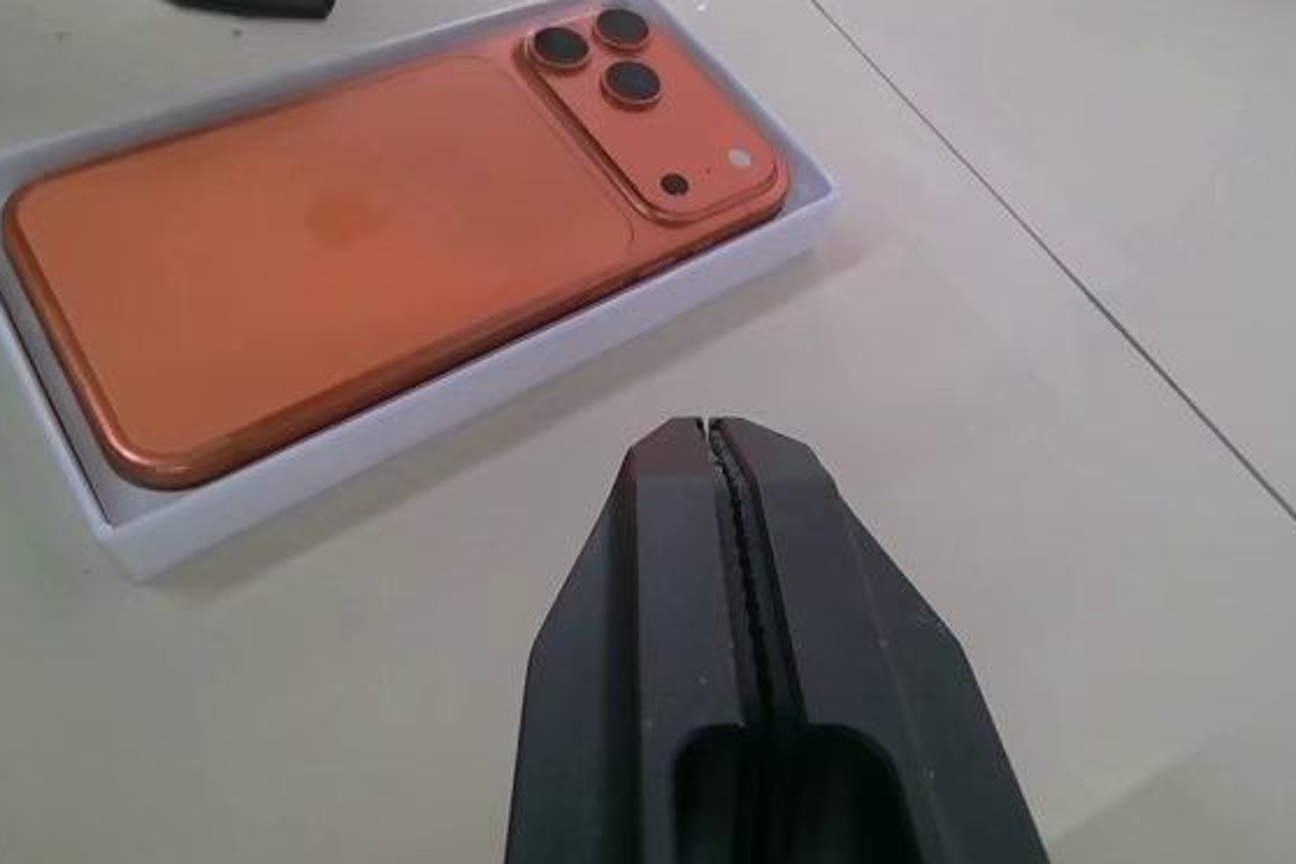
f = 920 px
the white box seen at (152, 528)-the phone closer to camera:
the white box
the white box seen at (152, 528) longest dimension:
18.4 cm
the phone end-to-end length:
16.5 cm
